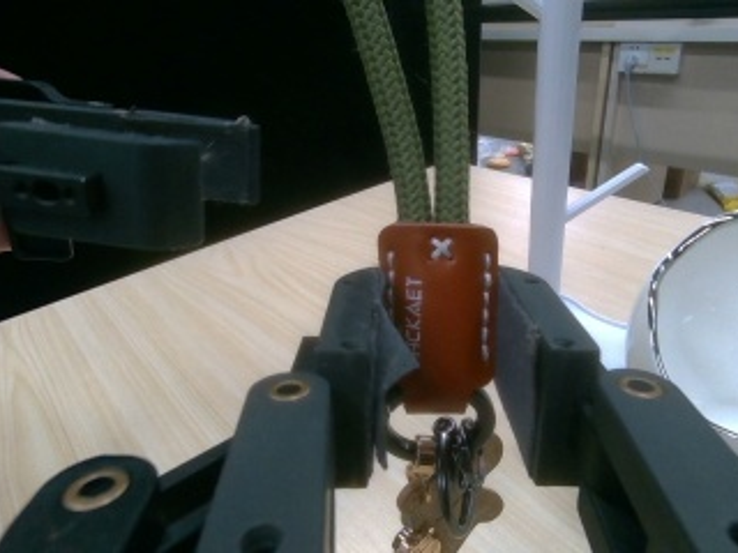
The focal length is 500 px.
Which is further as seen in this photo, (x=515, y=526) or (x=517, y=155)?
(x=517, y=155)

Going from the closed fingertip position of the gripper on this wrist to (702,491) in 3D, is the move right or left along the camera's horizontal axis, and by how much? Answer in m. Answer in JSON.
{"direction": "right", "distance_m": 0.019}

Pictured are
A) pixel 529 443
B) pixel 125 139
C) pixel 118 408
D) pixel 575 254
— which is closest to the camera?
pixel 529 443

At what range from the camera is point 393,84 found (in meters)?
0.082

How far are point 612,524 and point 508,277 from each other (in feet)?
0.140

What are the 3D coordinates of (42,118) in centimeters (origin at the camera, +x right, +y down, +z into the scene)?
(-9.5, -4.6, 15.0)

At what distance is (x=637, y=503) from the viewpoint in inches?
2.07

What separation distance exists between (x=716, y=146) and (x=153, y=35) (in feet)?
4.970

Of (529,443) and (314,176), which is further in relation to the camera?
(314,176)

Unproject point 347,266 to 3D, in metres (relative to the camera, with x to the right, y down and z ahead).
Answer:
(-0.018, -0.009, 0.438)

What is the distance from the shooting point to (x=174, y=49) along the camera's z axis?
1.813 feet

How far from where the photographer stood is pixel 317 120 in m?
0.688

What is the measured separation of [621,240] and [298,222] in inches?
12.47

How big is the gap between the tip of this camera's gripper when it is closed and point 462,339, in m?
0.028

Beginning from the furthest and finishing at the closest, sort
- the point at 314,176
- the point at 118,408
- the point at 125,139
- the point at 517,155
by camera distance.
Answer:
the point at 517,155 → the point at 314,176 → the point at 118,408 → the point at 125,139

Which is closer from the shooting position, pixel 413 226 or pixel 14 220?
pixel 413 226

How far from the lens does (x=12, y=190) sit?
10.8cm

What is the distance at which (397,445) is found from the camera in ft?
0.320

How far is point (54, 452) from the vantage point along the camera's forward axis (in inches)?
11.01

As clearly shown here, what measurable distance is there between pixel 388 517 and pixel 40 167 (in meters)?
0.190

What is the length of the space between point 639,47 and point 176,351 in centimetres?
158.3

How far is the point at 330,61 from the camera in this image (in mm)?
673

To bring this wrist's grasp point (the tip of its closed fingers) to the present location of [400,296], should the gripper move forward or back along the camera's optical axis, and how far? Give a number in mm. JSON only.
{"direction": "back", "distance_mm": 27}

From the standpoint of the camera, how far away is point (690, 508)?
0.046 meters

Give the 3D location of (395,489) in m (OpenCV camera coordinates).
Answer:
(0.013, 0.100, 0.234)

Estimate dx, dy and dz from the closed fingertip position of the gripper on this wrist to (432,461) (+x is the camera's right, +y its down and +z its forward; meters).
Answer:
(-0.002, 0.029, -0.016)

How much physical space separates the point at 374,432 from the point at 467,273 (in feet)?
0.096
